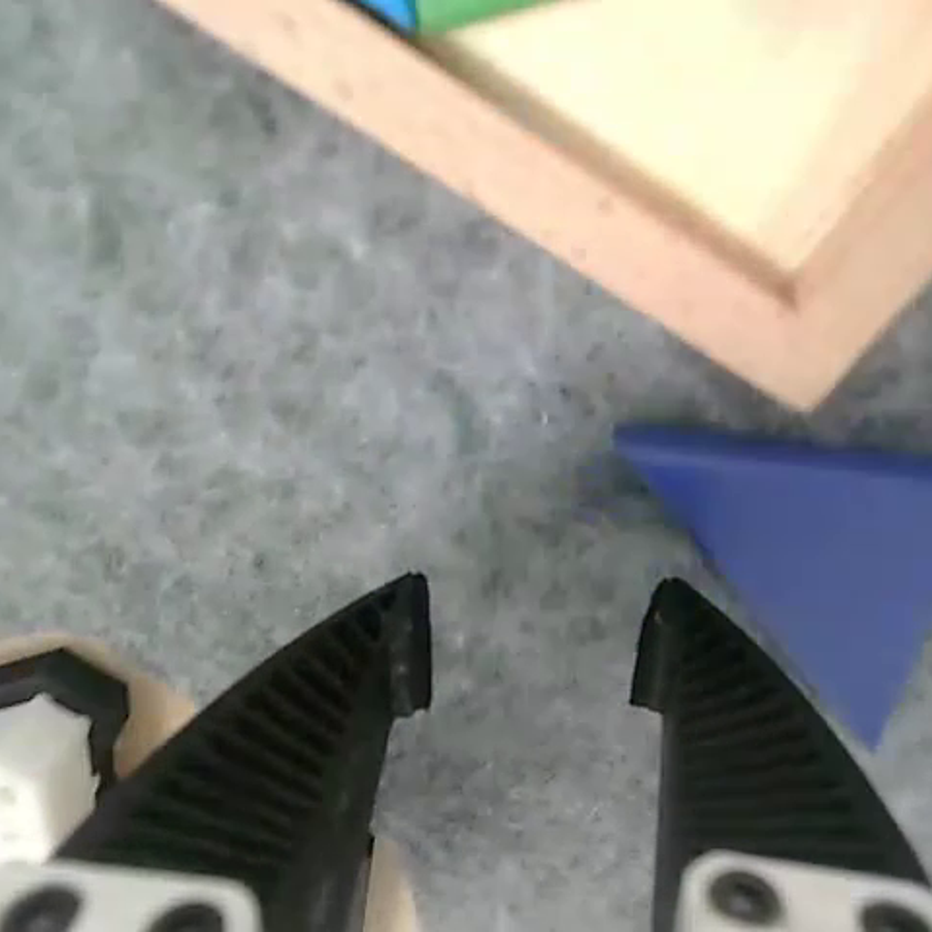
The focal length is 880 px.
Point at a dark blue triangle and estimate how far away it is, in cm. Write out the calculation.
Location: (822, 546)
Opposite edges: (739, 593), (912, 455)
Size in pixels = sqrt((912 - 739)**2 + (593 - 455)**2) = 221 px
Physical size ~ 3.2 cm
Depth = focal length * physical size / size in pixels = 880 * 3.2 / 221 = 12.7 cm
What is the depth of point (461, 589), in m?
0.141
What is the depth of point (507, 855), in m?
0.172
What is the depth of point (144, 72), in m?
0.107
